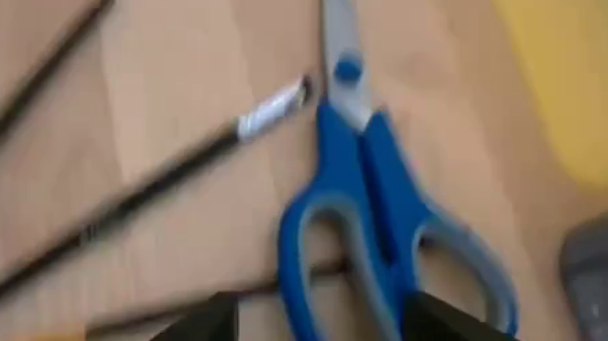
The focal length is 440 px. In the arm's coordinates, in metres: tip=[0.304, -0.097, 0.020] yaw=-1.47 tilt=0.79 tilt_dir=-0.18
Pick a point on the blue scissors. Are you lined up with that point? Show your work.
Blue scissors: at (382, 284)
Going straight down, the gripper lands at: (295, 316)
Gap right in the picture ≈ 0.027 m
Gap up in the picture ≈ 0.010 m
Picture right, in the arm's axes = (cos(yaw), sin(yaw)) = (cos(-1.47), sin(-1.47)) = (0.101, -0.995)
Picture up, in the arm's axes = (-sin(yaw), cos(yaw)) = (0.995, 0.101)
Move = gap right * picture right + gap up * picture up = 0.027 * (0.101, -0.995) + 0.010 * (0.995, 0.101) = (0.013, -0.026) m
New position = tip + move = (0.304, -0.097) + (0.013, -0.026) = (0.317, -0.123) m
Length of the move = sqrt(0.013^2 + (-0.026)^2) = 0.029 m
Lined up (within 0.02 m)? 0.029 >= 0.02, so no
